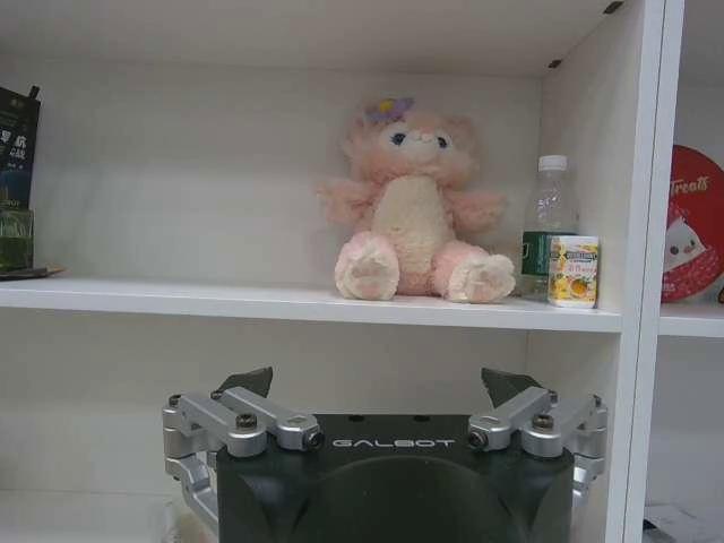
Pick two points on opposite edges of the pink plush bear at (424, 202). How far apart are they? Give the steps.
Real span ≈ 21.2 cm
Edges: (327, 217), (488, 193)
Span in the image = √((488 - 327)² + (217 - 193)²) = 163 px
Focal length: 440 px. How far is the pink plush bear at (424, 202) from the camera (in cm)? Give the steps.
Depth = focal length · real span / span in the image = 440 · 21.2 / 163 = 57.2 cm
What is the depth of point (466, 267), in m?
0.480
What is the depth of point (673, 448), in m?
0.698
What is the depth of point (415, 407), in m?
0.690
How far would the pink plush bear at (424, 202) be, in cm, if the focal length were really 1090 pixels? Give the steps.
Depth = focal length · real span / span in the image = 1090 · 21.2 / 163 = 141.8 cm
